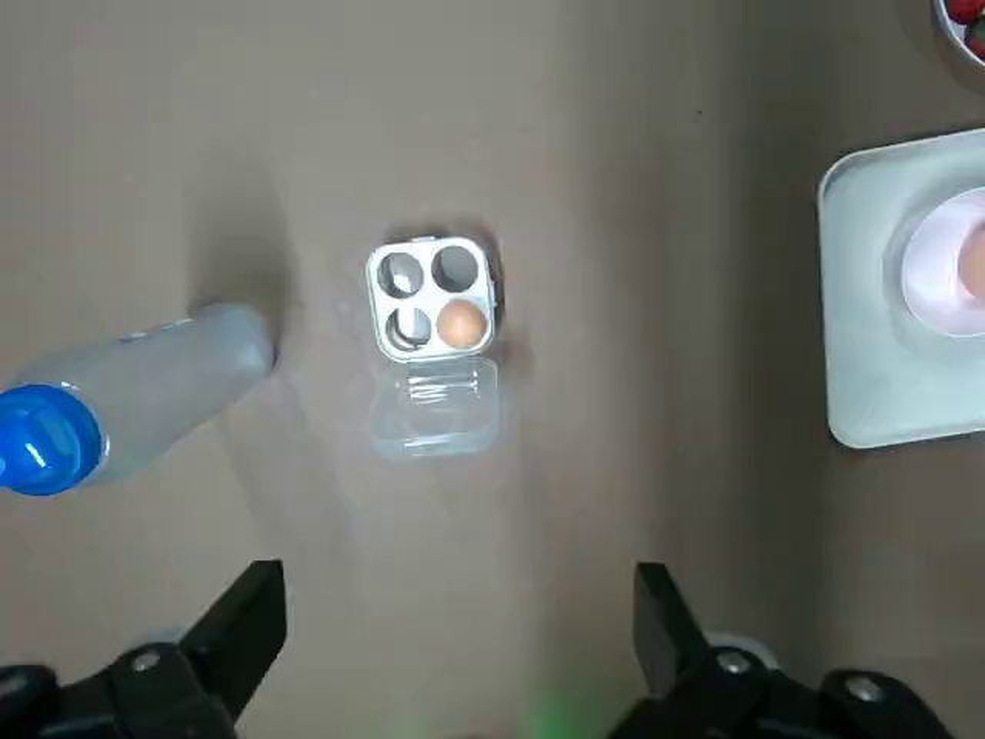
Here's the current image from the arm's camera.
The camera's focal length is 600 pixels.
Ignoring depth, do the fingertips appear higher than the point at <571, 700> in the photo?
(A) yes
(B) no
A
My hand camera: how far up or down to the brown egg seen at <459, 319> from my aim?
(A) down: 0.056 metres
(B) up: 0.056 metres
B
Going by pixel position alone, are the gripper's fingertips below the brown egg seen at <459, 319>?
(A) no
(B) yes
B
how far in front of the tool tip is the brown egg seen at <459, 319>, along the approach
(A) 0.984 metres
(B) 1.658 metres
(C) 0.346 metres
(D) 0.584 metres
C
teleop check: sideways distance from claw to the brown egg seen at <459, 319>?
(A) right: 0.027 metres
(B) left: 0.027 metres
B
